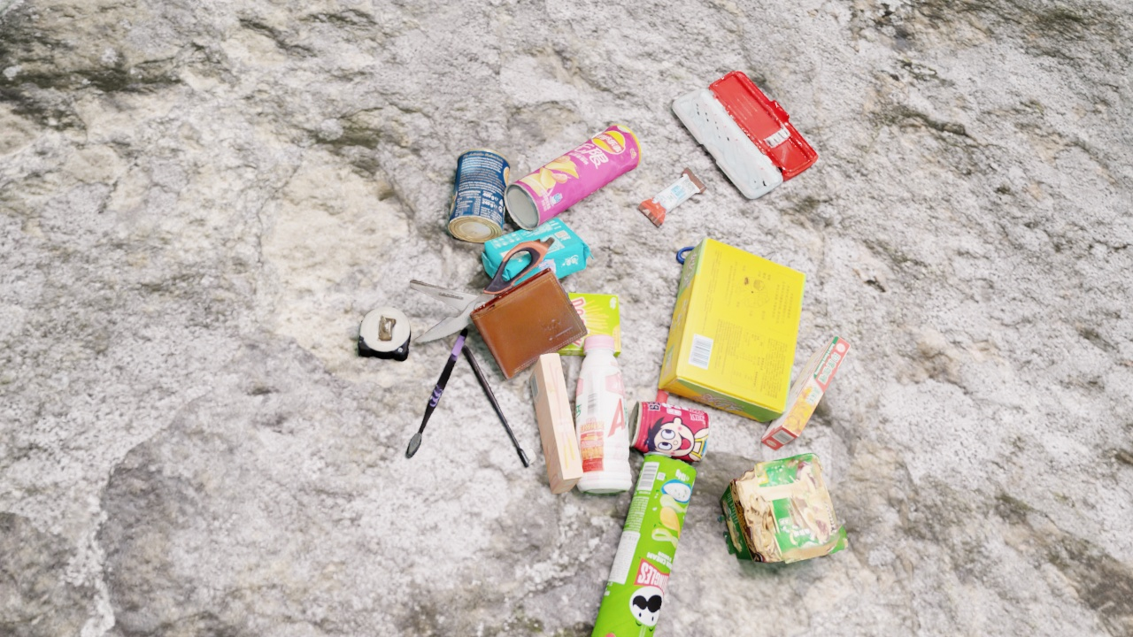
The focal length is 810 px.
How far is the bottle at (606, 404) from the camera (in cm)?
102.2
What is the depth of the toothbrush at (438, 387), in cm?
103.8
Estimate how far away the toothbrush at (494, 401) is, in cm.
104.2
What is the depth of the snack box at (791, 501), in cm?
98.9
